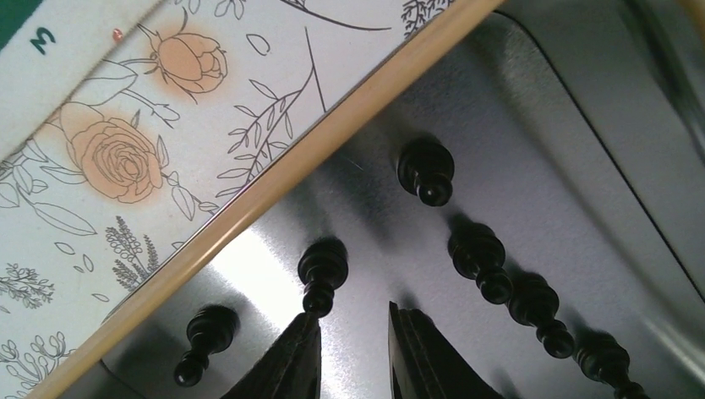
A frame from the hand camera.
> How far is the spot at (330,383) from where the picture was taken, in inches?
About 5.3 inches.
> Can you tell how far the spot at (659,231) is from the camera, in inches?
About 4.4 inches.
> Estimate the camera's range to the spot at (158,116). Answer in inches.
About 4.2 inches.
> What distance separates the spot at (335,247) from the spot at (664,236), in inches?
About 4.1 inches.
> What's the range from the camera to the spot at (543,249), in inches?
About 4.5 inches.
